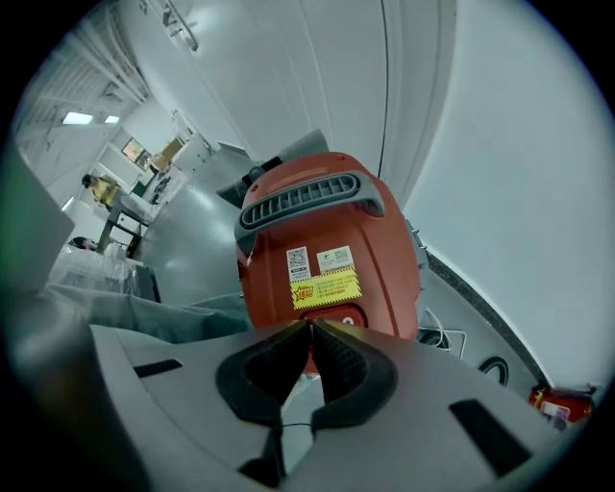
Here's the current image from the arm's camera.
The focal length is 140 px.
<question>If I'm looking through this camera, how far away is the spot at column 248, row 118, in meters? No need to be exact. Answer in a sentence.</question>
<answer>From the viewpoint of this photo, the spot at column 248, row 118 is 0.63 m away.</answer>
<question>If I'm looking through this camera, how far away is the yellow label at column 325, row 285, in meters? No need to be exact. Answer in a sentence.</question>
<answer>From the viewpoint of this photo, the yellow label at column 325, row 285 is 0.12 m away.</answer>
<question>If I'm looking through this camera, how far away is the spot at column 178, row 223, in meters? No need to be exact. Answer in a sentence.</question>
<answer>From the viewpoint of this photo, the spot at column 178, row 223 is 1.28 m away.</answer>
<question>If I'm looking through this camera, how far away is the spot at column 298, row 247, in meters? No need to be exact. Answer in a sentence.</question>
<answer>From the viewpoint of this photo, the spot at column 298, row 247 is 0.14 m away.</answer>
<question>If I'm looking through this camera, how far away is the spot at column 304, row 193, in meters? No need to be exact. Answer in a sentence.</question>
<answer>From the viewpoint of this photo, the spot at column 304, row 193 is 0.12 m away.</answer>
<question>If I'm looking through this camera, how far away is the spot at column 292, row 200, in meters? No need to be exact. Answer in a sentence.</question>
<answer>From the viewpoint of this photo, the spot at column 292, row 200 is 0.12 m away.</answer>
